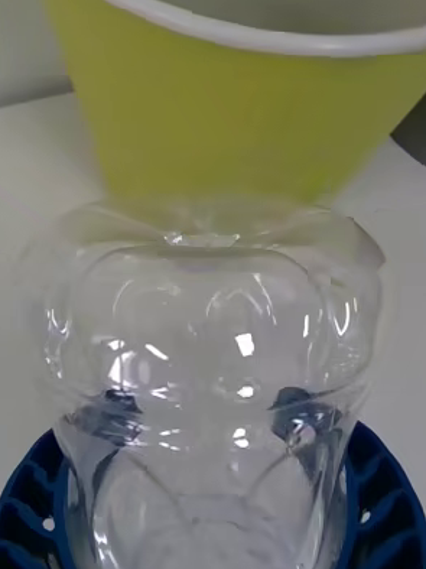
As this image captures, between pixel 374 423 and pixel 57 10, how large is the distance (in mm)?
285

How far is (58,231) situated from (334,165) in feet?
0.651

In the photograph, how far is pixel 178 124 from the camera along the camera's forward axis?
215mm

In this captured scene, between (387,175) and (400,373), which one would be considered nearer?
(400,373)

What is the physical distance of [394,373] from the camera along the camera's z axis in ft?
1.197

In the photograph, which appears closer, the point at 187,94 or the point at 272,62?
the point at 272,62

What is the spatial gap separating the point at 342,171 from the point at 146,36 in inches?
5.27

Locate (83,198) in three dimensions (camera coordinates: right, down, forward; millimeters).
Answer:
(-89, -59, 385)

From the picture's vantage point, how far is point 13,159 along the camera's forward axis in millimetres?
390

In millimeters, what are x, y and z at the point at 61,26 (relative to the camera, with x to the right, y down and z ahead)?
(-57, -98, 208)

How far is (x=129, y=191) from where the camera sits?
31.9cm

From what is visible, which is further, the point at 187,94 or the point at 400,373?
the point at 400,373

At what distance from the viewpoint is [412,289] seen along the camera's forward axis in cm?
38.7

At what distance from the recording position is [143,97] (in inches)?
8.12

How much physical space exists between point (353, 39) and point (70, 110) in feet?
0.970

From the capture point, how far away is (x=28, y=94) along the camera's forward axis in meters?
0.413

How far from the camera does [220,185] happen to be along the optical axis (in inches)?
10.37

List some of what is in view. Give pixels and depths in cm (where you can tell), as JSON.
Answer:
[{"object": "light green bin", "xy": [228, 103], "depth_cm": 19.2}, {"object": "PET bottle", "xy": [210, 384]}]
